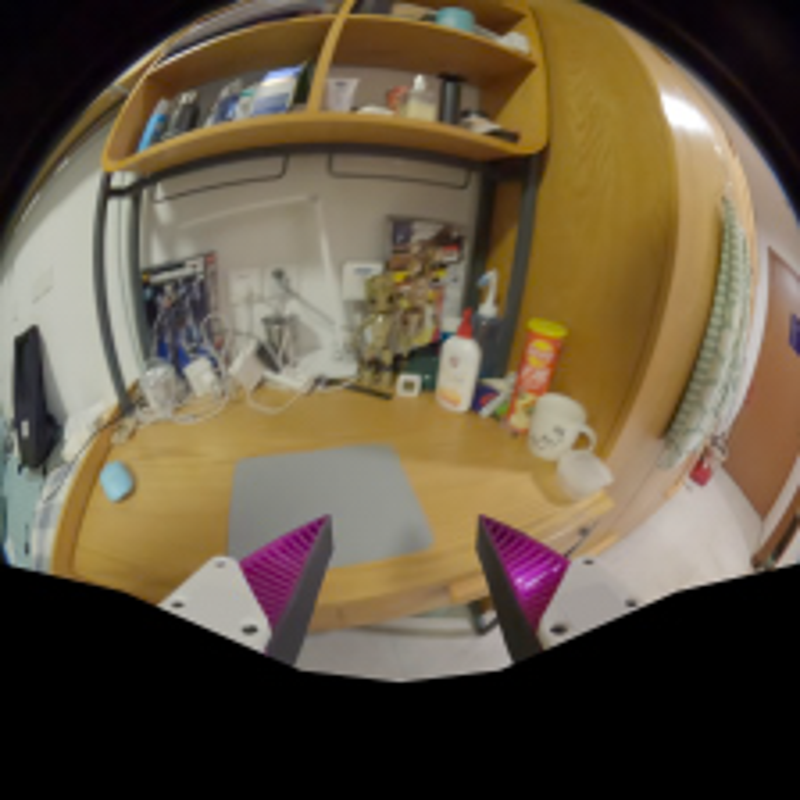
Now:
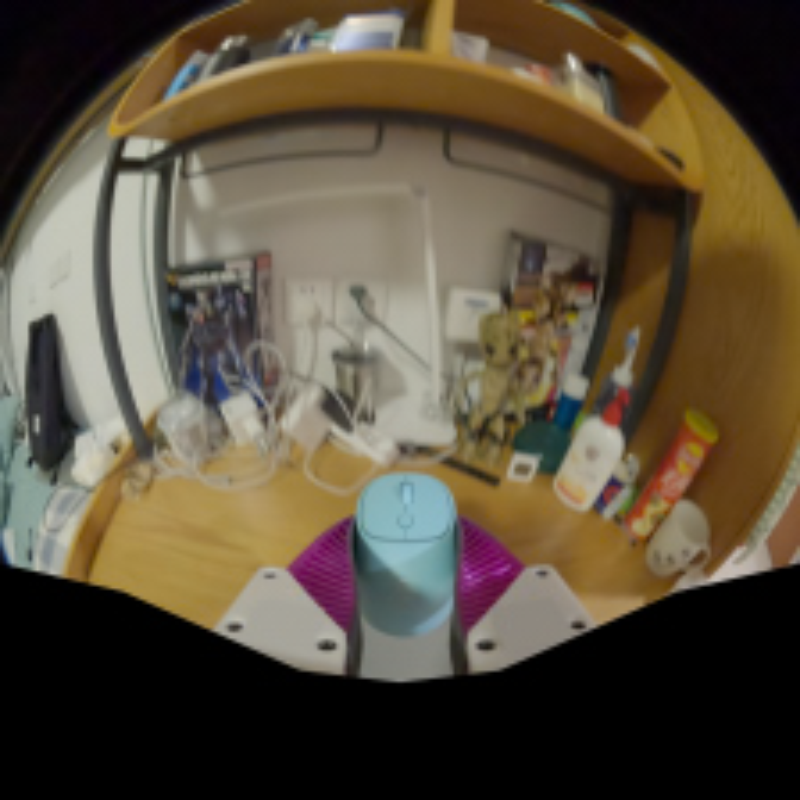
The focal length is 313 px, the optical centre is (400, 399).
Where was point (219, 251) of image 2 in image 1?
[178, 255]
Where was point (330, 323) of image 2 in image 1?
[260, 299]
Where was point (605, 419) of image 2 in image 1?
[461, 334]
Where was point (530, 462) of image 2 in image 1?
[413, 379]
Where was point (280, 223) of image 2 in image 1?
[221, 230]
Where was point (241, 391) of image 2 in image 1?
[198, 355]
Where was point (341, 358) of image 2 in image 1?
[269, 322]
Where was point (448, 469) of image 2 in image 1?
[352, 392]
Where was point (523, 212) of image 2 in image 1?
[398, 199]
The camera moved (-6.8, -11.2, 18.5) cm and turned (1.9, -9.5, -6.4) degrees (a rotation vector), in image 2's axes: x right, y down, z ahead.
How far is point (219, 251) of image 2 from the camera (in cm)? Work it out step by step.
Match in image 1: (178, 255)
Lens distortion: too large to triangulate
Depth by eye ~ 45.8 cm
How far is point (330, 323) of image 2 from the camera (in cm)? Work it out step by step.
Match in image 1: (260, 299)
Lens distortion: too large to triangulate
Depth by eye ~ 54.4 cm
